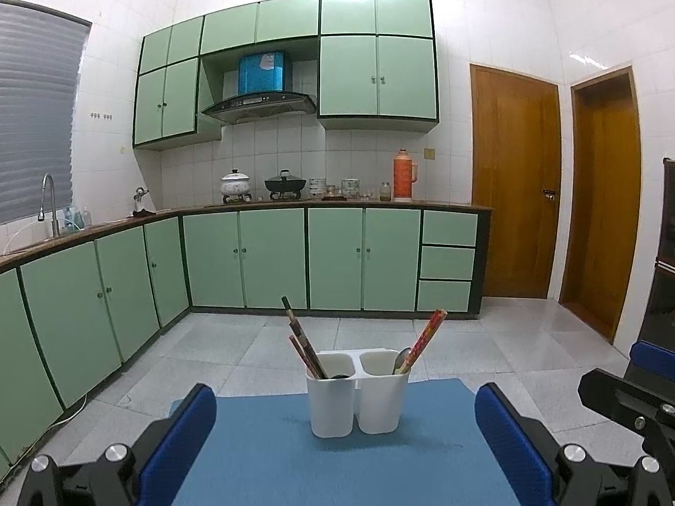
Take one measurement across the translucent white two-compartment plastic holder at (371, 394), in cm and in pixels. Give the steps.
Real span ≈ 14.0 cm
Opposite edges: (308, 395), (404, 390)
Apparent span = sqrt((404 - 308)^2 + (395 - 390)^2) = 96 px
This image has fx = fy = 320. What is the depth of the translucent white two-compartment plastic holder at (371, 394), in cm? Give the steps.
Distance from the camera = focal length * real span / apparent span = 320 * 14.0 / 96 = 46.7 cm
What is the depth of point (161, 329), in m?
1.84
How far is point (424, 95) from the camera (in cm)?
171.2
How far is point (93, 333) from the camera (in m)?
1.19
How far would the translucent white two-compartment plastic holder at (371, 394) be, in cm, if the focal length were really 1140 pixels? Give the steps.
Distance from the camera = focal length * real span / apparent span = 1140 * 14.0 / 96 = 166.2 cm
